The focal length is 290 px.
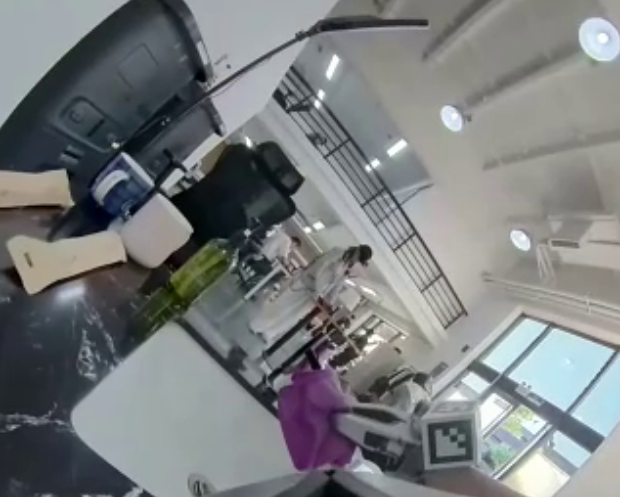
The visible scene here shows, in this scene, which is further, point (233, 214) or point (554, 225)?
point (554, 225)

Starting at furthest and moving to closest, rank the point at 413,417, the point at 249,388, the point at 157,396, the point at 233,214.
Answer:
1. the point at 233,214
2. the point at 249,388
3. the point at 413,417
4. the point at 157,396

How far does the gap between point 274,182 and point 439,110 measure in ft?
15.61

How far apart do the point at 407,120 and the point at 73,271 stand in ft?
20.42

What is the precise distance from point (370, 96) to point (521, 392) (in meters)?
6.04

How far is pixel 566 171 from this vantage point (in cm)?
397.6

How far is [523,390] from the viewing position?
3858 mm

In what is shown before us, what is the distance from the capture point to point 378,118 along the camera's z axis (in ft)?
18.98

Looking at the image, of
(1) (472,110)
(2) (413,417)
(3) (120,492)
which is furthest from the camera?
(1) (472,110)

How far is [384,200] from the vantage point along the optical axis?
6.08 m

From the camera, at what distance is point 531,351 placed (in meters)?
4.39

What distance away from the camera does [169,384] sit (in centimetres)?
28.0

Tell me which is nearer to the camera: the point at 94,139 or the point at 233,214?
the point at 94,139

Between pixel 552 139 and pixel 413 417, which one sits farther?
pixel 552 139

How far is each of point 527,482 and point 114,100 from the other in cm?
546.8

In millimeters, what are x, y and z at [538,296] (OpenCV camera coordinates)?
(4436, 718, 4784)

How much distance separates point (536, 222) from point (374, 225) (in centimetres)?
312.6

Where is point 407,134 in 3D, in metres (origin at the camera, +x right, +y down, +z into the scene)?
(1.869, -2.305, 5.688)

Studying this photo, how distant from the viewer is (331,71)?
5.72 meters

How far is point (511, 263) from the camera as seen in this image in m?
5.73

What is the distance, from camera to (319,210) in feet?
19.46

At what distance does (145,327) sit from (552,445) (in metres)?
5.15

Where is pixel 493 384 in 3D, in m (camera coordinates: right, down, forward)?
(3.344, 2.309, 4.340)
